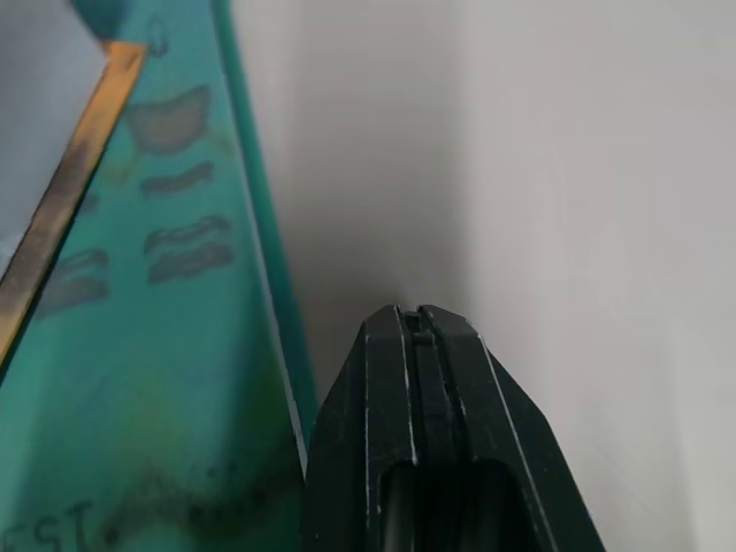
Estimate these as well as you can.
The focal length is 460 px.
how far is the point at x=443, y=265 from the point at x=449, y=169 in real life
Measured point to point, the point at x=449, y=169 and the point at x=443, y=265 are 2.5 centimetres apart.
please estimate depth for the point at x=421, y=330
Seen from the camera, the point at x=421, y=330 lies at a depth of 8.1 centimetres.
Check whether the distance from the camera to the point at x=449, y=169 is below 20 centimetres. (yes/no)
Yes.
